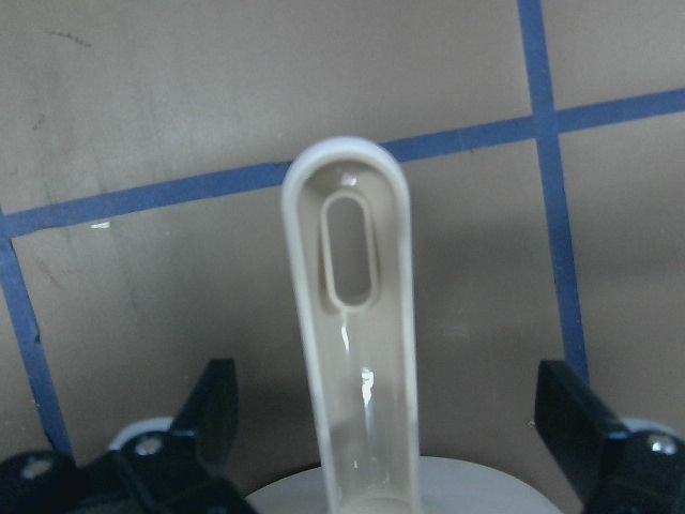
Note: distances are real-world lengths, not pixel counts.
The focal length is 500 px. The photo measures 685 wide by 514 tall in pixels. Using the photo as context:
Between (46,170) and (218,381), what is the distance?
14.2cm

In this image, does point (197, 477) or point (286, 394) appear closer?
point (197, 477)

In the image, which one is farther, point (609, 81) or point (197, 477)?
point (609, 81)

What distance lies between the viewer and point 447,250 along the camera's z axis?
21.7 centimetres

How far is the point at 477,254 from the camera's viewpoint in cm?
21.8

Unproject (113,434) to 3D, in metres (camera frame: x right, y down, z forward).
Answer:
(-0.104, 0.080, 0.221)

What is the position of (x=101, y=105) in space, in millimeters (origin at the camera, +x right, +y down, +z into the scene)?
(-104, -63, 208)

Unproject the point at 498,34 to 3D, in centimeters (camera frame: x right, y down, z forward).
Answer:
(6.4, -9.3, 20.9)

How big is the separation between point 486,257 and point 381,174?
6.0 centimetres

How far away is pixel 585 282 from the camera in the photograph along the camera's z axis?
221 mm

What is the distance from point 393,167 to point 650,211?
0.116 m

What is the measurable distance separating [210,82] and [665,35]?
195mm

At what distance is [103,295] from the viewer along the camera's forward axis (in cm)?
21.5

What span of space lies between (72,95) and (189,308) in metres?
0.102

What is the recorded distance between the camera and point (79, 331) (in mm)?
216

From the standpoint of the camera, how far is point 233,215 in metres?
0.213

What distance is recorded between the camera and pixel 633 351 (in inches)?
8.85

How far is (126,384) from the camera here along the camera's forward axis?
21.9 centimetres

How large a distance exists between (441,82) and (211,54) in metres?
0.098

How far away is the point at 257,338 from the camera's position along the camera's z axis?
21.8 cm

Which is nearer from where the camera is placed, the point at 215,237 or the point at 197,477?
the point at 197,477
